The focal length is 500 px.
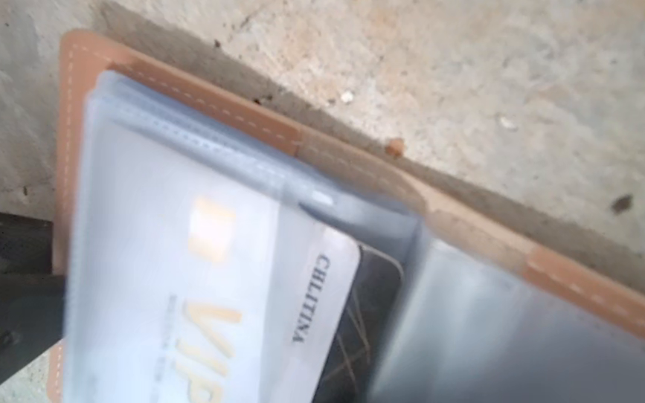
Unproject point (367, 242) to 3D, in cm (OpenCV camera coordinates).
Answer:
(0.8, 0.7, 9.2)

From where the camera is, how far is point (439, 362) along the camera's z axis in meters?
0.090

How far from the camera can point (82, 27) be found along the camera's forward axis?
11.8cm

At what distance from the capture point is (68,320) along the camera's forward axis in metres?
0.128

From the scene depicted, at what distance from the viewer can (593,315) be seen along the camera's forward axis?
0.254 feet

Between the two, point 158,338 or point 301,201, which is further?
point 158,338

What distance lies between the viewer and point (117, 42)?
112mm

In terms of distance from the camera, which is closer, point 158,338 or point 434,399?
point 434,399

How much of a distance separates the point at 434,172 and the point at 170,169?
5.5 cm

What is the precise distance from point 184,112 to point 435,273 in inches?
2.24

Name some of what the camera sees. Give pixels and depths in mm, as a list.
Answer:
- dark card (371, 302): 93 mm
- white card (196, 331): 115 mm

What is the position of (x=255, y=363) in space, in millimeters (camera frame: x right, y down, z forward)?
(-14, 32, 108)

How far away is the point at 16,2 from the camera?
127 millimetres

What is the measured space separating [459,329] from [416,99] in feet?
0.124

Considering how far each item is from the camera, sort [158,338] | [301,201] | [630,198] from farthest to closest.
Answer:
[158,338] > [301,201] > [630,198]

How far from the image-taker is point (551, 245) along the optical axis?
0.261 ft

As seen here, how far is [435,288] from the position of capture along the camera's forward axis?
88 mm

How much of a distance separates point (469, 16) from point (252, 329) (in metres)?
0.071
